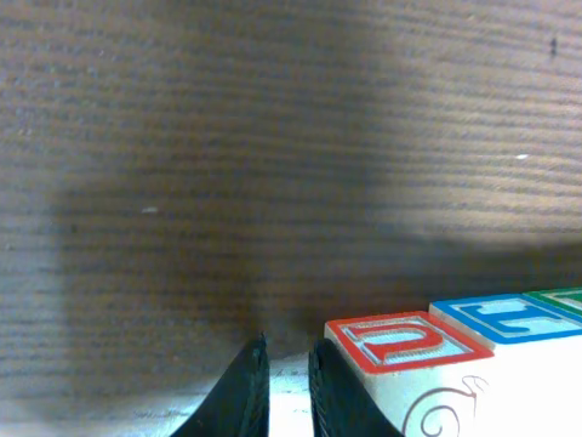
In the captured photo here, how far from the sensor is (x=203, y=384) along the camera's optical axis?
98 millimetres

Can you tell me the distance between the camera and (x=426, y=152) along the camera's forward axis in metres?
0.10

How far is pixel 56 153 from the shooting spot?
8.5 cm

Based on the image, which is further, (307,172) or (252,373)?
(307,172)

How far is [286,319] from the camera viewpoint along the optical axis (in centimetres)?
10.1

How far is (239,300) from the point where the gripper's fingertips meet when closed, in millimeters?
18

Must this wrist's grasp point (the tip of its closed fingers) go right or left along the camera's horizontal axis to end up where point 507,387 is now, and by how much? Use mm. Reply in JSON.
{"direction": "right", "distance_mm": 50}

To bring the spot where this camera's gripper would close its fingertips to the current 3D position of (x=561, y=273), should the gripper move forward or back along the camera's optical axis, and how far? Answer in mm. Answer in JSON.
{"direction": "forward", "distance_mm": 24}

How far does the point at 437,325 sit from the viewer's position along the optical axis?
0.10 meters

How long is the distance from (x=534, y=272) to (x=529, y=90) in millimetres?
53

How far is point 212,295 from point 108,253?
0.03 metres

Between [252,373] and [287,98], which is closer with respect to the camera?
[252,373]

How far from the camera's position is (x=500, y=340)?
0.292 ft

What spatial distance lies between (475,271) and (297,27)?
0.268 feet

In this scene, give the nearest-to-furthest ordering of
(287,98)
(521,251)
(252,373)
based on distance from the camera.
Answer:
(252,373), (287,98), (521,251)

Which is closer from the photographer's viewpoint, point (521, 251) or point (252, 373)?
point (252, 373)

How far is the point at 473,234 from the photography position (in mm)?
111

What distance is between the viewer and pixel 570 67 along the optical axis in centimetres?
11.2

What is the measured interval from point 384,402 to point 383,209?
1.84 inches

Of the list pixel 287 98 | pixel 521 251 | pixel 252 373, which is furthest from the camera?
pixel 521 251

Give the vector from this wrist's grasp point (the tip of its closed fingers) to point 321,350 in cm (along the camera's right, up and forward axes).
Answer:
(0.8, 0.6, -1.0)

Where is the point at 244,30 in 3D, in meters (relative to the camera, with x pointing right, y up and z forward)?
(-0.011, 0.043, 0.091)

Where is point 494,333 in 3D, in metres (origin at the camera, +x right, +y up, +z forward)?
(0.048, -0.027, 0.092)

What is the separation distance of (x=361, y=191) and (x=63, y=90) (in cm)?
7.2

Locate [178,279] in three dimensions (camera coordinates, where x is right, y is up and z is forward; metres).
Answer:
(-0.027, -0.015, 0.094)

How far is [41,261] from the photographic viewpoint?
0.09 m

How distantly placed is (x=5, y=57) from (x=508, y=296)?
0.454 ft
